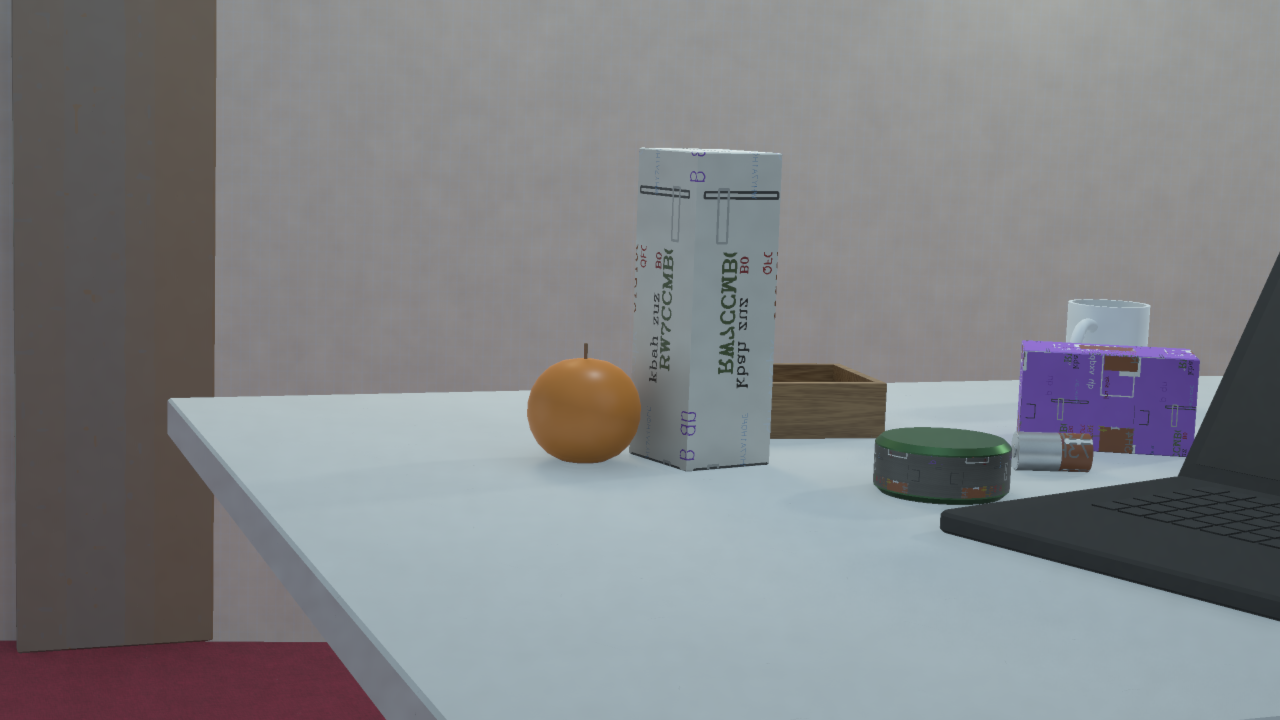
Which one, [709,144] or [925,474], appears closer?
[925,474]

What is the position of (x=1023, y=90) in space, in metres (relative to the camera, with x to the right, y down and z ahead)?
(0.748, -0.526, 3.842)

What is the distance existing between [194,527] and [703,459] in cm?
267.1

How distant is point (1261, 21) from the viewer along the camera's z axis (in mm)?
3871

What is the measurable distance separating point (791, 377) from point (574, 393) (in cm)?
30.1

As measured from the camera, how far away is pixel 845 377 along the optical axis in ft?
4.899

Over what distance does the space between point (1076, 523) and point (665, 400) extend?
12.02 inches

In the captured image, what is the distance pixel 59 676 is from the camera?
3.569 meters

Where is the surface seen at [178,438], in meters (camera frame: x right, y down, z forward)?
(-0.340, 0.058, 1.449)

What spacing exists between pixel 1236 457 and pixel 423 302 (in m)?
2.671

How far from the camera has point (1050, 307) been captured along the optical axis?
3.906 metres

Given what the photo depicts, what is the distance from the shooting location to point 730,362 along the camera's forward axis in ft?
4.210

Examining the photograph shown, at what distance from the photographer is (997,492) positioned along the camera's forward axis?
3.958 ft

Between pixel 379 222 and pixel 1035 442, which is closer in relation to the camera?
pixel 1035 442

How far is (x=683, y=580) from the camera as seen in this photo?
3.240 ft

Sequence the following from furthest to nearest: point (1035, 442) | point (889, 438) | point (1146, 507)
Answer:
point (1035, 442) → point (889, 438) → point (1146, 507)

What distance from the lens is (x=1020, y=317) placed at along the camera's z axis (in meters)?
3.903
